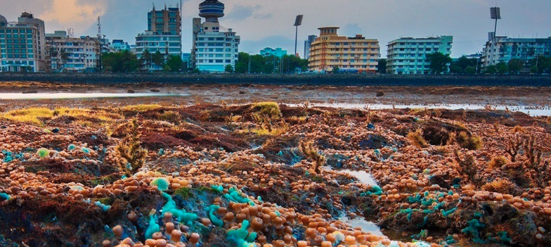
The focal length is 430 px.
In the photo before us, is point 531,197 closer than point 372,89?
Yes

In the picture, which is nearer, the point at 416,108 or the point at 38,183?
the point at 38,183

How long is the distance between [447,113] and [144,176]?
68.3 ft

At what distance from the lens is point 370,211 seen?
338 inches

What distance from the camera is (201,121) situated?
62.6 ft

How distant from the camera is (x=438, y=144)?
1538cm

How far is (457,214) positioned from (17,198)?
6696 mm

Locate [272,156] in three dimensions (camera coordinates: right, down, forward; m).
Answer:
(-0.12, 0.92, 12.09)

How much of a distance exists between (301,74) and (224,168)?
225 feet

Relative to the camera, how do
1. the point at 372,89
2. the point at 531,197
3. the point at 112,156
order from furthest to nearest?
1. the point at 372,89
2. the point at 112,156
3. the point at 531,197

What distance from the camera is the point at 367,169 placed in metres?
11.7

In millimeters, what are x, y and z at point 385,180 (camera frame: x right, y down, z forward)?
(2490, 1298, 10219)

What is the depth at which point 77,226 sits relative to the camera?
17.6ft

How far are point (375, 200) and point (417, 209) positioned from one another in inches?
42.3

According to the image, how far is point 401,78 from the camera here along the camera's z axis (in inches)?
2826

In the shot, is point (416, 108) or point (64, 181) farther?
point (416, 108)

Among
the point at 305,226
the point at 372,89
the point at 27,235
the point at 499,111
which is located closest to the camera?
the point at 27,235

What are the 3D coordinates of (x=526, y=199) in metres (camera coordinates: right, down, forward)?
(4.41, 1.33, 8.17)

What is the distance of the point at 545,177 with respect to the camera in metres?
9.89

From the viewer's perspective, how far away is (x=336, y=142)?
14.3m

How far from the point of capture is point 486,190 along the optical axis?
893 centimetres

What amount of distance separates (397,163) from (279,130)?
18.1 ft

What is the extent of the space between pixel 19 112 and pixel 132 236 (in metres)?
17.7
